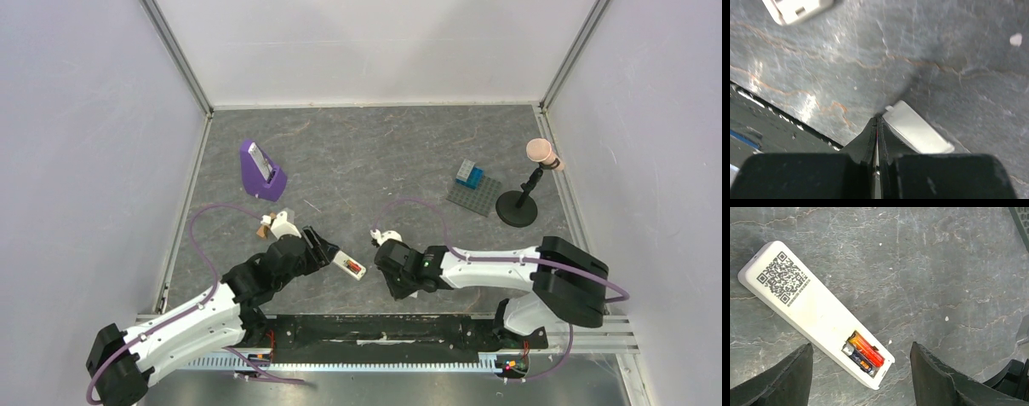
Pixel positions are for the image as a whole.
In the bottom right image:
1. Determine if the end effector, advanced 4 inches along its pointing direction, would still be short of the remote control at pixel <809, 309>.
no
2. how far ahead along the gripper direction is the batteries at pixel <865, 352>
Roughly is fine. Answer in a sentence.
The forward distance from the fingertips along the gripper's pointing direction to the batteries at pixel <865, 352> is 2 inches.
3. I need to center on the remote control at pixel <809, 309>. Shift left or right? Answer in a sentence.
To line up with the remote control at pixel <809, 309>, the gripper must shift left.
